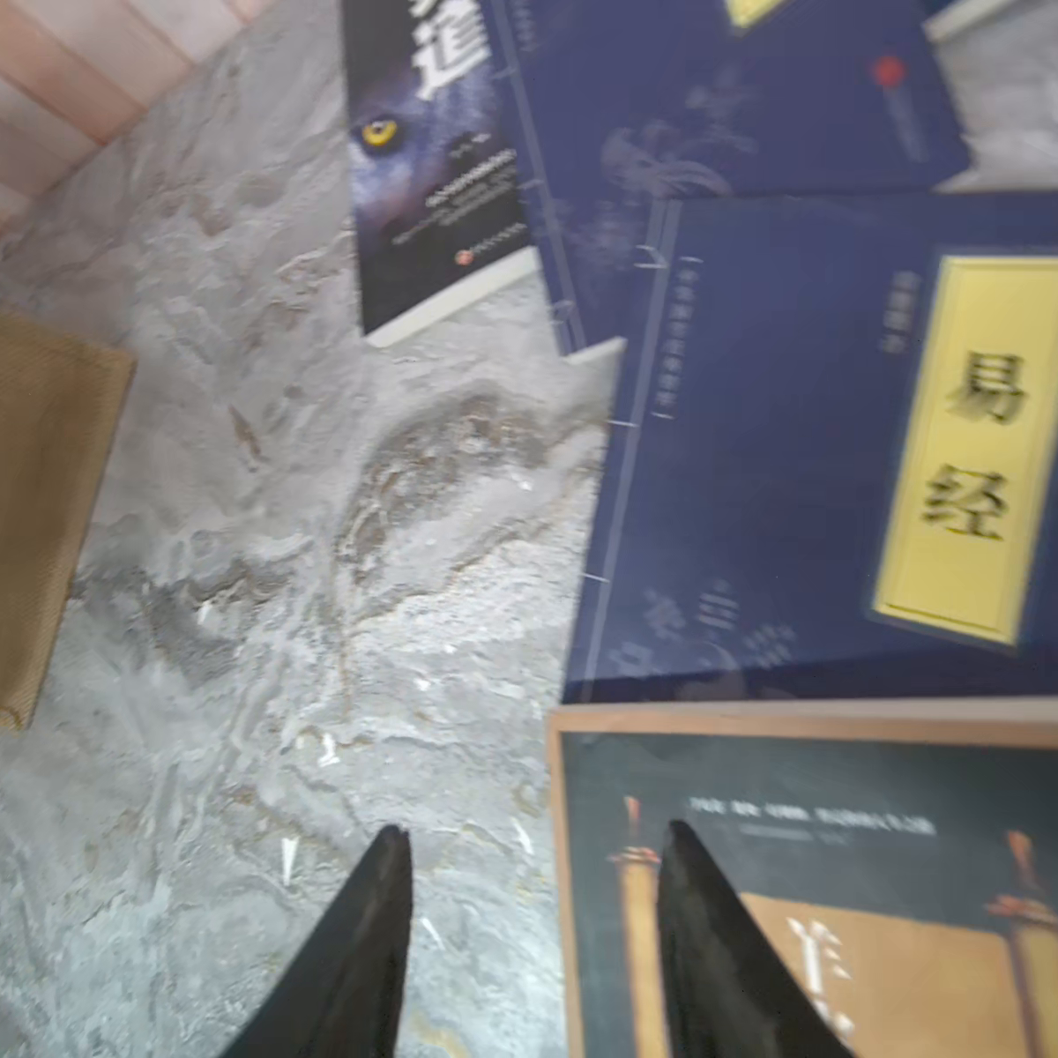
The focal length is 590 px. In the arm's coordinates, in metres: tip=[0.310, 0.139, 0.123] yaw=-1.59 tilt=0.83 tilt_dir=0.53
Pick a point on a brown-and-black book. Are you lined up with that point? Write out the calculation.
Brown-and-black book: pixel (957, 850)
Where the gripper would land if lowered straight down: (698, 772)
Gap right in the image ≈ 0.060 m
Gap up in the image ≈ -0.011 m
Image right, in the arm's axes = (cos(yaw), sin(yaw)) = (cos(-1.59), sin(-1.59)) = (-0.019, -1.000)
Image up, in the arm's axes = (-sin(yaw), cos(yaw)) = (1.000, -0.019)
Move = gap right * image right + gap up * image up = 0.060 * (-0.019, -1.000) + (-0.011) * (1.000, -0.019) = (-0.012, -0.060) m
New position = tip + move = (0.310, 0.139) + (-0.012, -0.060) = (0.298, 0.079) m
Length of the move = sqrt((-0.012)^2 + (-0.060)^2) = 0.061 m
Lined up (within 0.02 m)? 0.061 >= 0.02, so no
